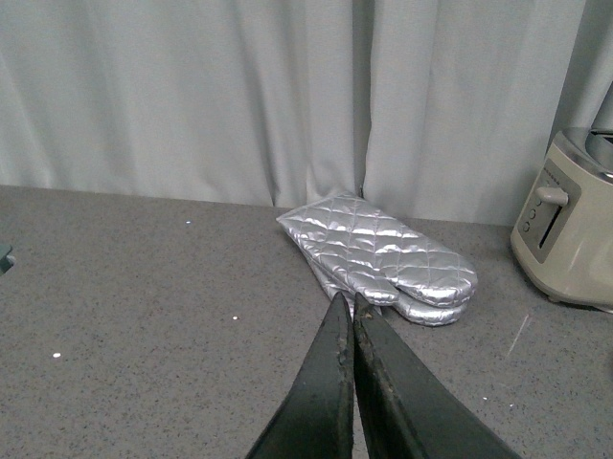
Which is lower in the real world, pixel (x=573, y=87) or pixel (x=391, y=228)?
It's pixel (x=391, y=228).

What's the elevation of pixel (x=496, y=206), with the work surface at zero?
It's 4.4cm up.

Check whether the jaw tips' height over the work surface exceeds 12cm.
yep

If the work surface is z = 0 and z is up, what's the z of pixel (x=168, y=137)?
It's 11.6cm up.

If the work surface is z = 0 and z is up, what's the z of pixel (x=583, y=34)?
Its height is 29.4cm.

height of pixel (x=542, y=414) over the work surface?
It's 0.0cm up.

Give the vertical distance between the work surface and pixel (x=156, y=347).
It's 0.0cm up.

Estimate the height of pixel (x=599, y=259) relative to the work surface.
Its height is 8.7cm.

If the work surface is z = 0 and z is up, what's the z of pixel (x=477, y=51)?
Its height is 27.0cm.

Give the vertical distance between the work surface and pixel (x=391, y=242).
It's 4.1cm up.

